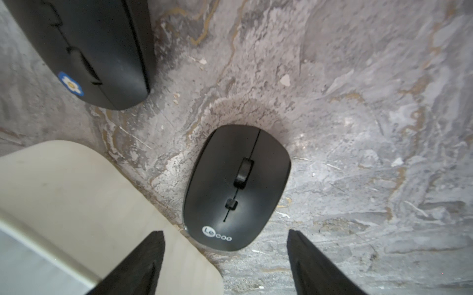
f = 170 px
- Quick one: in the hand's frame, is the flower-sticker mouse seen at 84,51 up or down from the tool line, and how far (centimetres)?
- up: 9.0 cm
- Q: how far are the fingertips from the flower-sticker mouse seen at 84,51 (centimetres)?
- approx. 11.3 cm
